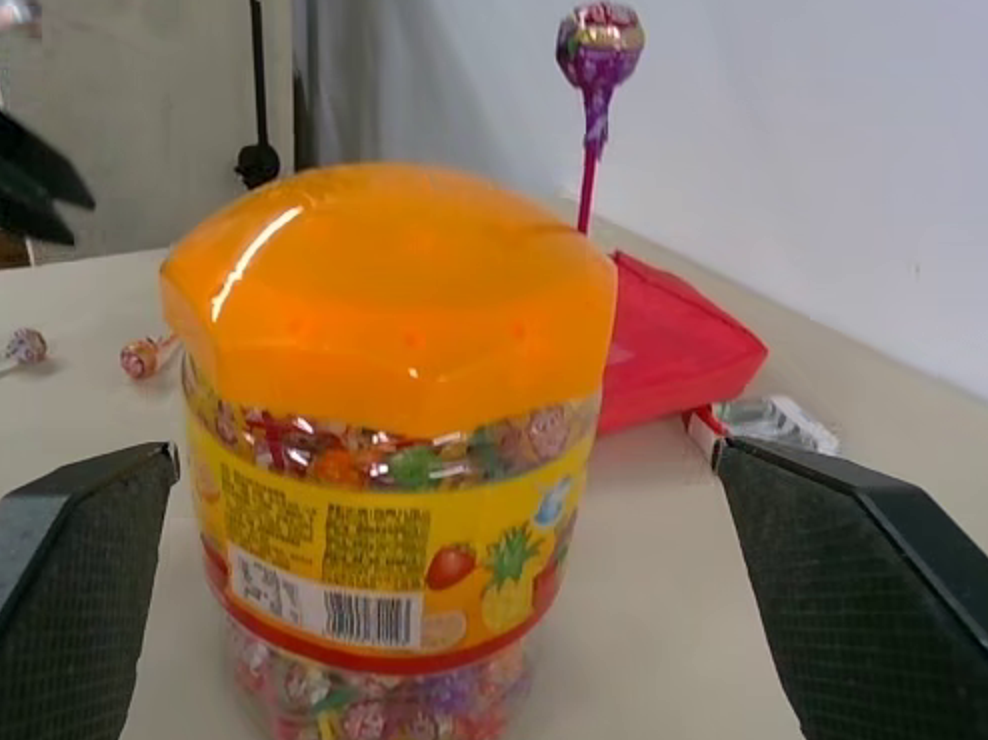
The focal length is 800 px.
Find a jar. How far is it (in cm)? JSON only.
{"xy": [387, 465], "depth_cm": 21.8}
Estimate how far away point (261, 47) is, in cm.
120.4
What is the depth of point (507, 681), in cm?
30.1
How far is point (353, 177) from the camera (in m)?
0.260
